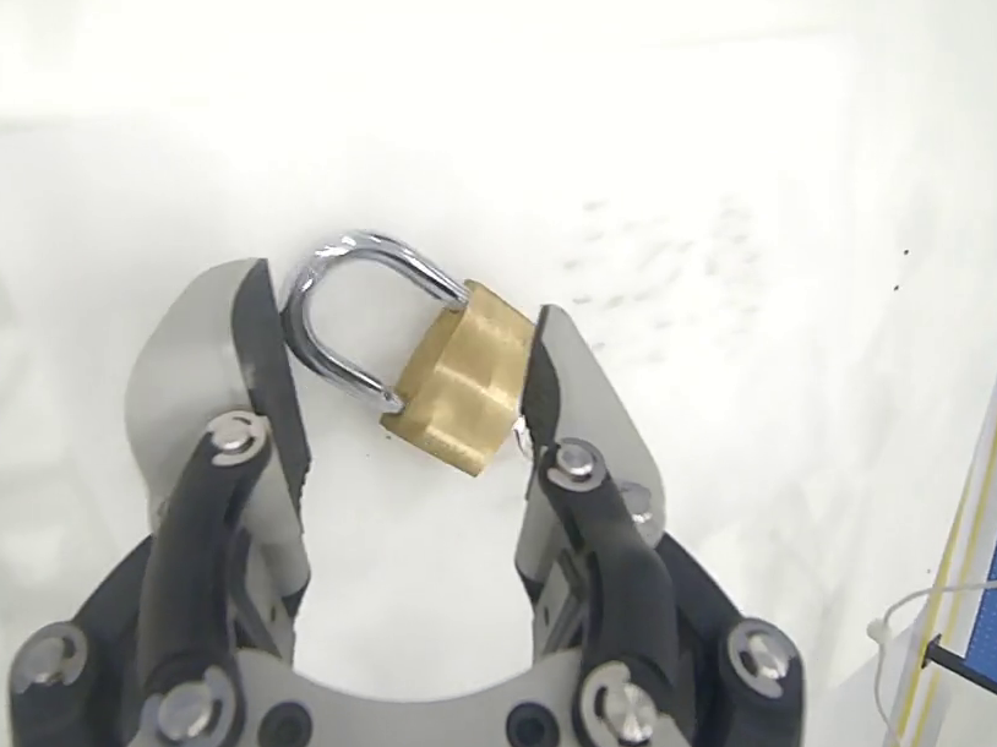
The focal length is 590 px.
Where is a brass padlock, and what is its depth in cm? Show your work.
Pixel: (452, 401)
Edge pixels: (373, 404), (446, 275)
Size in pixels = √((446 - 373)² + (404 - 275)²) = 148 px
Physical size ≈ 3.8 cm
Distance = focal length × physical size / size in pixels = 590 × 3.8 / 148 = 15.1 cm
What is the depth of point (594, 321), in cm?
19.0
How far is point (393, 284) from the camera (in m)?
0.153
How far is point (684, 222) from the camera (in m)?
0.202
